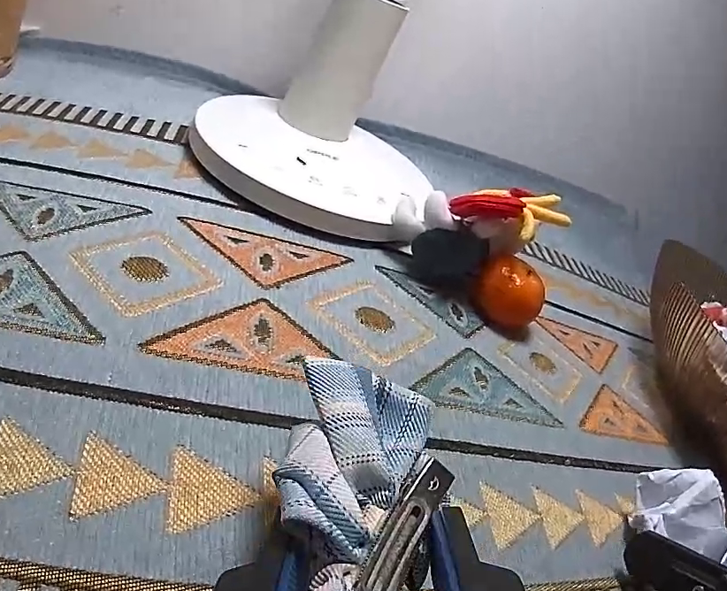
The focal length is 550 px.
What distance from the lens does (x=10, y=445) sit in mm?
121

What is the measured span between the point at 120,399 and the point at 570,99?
1.418ft

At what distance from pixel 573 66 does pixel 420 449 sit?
1.327 ft

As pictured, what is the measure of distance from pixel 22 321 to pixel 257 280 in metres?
0.10

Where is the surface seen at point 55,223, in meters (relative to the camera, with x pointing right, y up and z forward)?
(-0.127, 0.034, 0.199)

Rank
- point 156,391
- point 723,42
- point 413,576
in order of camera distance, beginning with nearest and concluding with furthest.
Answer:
point 413,576, point 156,391, point 723,42

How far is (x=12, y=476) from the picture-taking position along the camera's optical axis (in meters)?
0.12

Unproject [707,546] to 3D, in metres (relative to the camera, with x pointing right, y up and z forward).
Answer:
(0.138, -0.094, 0.167)

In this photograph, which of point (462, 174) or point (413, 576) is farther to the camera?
point (462, 174)

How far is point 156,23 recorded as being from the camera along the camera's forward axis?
1.133 feet

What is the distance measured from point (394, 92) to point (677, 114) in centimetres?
28.2

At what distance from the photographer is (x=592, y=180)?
0.49m

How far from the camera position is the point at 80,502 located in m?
0.12

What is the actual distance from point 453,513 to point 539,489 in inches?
4.09

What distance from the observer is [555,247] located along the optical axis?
0.43 m

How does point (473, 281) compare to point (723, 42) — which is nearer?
point (473, 281)

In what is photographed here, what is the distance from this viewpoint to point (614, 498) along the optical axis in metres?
0.21

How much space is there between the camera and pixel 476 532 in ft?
0.55

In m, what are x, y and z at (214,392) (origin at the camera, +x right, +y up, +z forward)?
(-0.048, -0.030, 0.169)

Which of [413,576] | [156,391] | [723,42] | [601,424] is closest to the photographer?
[413,576]

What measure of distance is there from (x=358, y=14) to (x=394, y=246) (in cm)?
14.5

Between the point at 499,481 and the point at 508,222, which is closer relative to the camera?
the point at 499,481

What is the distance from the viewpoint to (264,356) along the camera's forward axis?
0.630 feet
